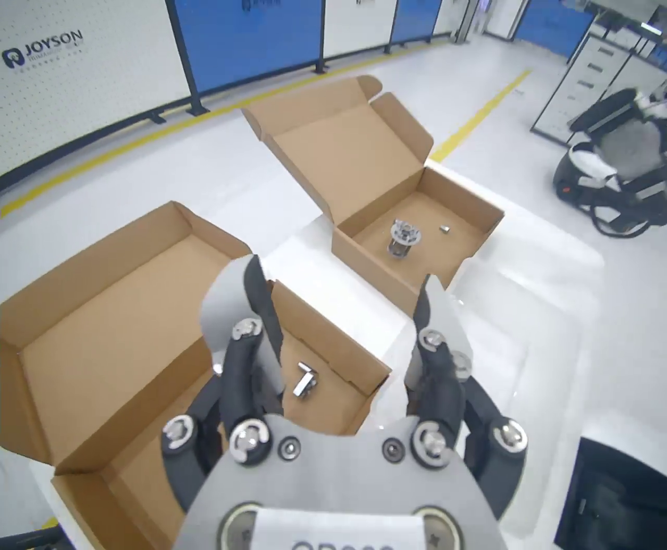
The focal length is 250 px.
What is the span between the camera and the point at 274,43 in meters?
1.799

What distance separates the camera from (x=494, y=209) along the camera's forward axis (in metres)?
0.519

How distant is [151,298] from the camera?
35.4 cm

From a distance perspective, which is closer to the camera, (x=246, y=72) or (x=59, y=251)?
(x=59, y=251)

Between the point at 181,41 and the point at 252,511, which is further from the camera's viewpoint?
the point at 181,41

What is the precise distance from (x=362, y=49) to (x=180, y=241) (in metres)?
3.144

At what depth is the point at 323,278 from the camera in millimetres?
452

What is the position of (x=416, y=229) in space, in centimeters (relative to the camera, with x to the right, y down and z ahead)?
(16.5, -9.0, 47.3)

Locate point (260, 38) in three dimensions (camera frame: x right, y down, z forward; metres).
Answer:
(-0.508, -1.726, 1.697)

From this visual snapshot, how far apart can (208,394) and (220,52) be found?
225.8 centimetres

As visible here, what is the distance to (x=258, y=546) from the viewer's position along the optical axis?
44mm

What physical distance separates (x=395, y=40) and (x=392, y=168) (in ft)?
11.218

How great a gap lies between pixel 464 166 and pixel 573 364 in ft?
5.279

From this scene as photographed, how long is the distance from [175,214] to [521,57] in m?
5.465

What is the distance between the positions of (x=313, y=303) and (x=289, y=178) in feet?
3.838

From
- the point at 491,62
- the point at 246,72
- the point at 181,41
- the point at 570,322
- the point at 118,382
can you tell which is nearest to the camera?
the point at 118,382

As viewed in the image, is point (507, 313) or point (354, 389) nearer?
point (354, 389)

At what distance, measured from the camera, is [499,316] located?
0.444 m

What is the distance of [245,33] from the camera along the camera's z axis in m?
1.609

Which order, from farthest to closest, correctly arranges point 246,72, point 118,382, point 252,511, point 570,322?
point 246,72 → point 570,322 → point 118,382 → point 252,511

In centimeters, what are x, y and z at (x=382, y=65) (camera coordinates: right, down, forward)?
(55.6, -227.1, 257.3)

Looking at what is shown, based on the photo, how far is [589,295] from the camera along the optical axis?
0.488 metres

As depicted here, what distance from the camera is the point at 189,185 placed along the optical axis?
1.305m
